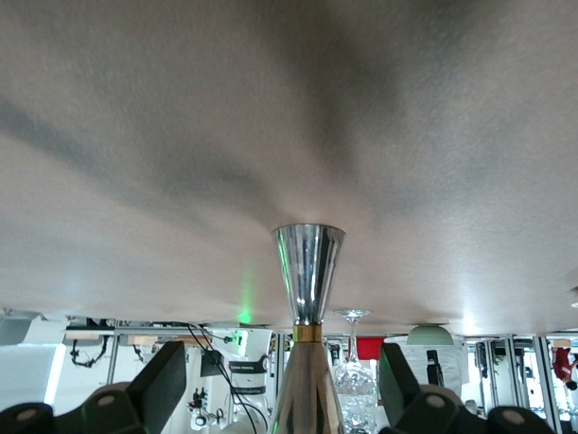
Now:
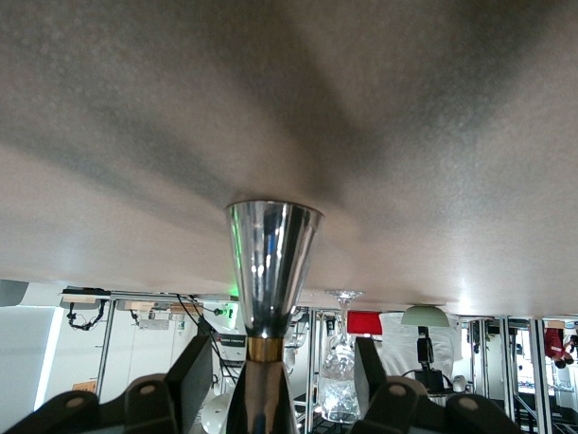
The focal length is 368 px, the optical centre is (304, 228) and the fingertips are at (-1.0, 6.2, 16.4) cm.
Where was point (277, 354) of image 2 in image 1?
[317, 337]
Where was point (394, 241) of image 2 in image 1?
[398, 250]
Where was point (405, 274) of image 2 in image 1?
[408, 287]
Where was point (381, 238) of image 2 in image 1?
[388, 248]
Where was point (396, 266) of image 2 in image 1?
[401, 279]
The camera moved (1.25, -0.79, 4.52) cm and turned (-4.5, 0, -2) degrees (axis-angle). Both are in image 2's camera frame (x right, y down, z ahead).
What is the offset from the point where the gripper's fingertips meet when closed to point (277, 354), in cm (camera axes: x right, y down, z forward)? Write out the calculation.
Same point in image 1: (317, 337)
Lens distortion: small
Without the rotation = (317, 337) rotated by (4.5, 0, 2) degrees = (314, 307)
Disparity in y = 307 − 354 = -47 px
Pixels from centre = 307 − 228 = 79 px
Depth = (focal length × move down − pixels from centre × move ahead) / disparity = (368 × (-0.79) − 79 × 4.52) / (-47) = (-290.72 − 357.08) / (-47) = -647.8 / (-47) = 13.8 cm
Right of the camera = (x − centre x) × depth / focal length = (277 − 304) × 13.8 / 368 = -1.0 cm
Down from the camera = (y − centre y) × depth / focal length = (354 − 228) × 13.8 / 368 = 4.7 cm
From the fingertips = (right, down, depth) − fingertips = (-1.0, 4.7, 13.8) − (-1.0, 6.2, 16.4) = (0.0, -1.5, -2.6) cm
Is that point where the fingertips would close? maybe
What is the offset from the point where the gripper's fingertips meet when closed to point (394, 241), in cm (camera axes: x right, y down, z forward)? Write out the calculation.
Same point in image 1: (398, 250)
Lens distortion: small, but the shift is too small to rely on once the turn is undone
Depth ≈ 19.0 cm
Right of the camera = (x − centre x) × depth / focal length = (394 − 304) × 19.0 / 368 = 4.6 cm
Down from the camera = (y − centre y) × depth / focal length = (241 − 228) × 19.0 / 368 = 0.7 cm
From the fingertips = (right, down, depth) − fingertips = (4.6, 0.7, 19.0) − (-1.0, 6.2, 16.4) = (5.6, -5.5, 2.6) cm
Is that point where the fingertips would close? no
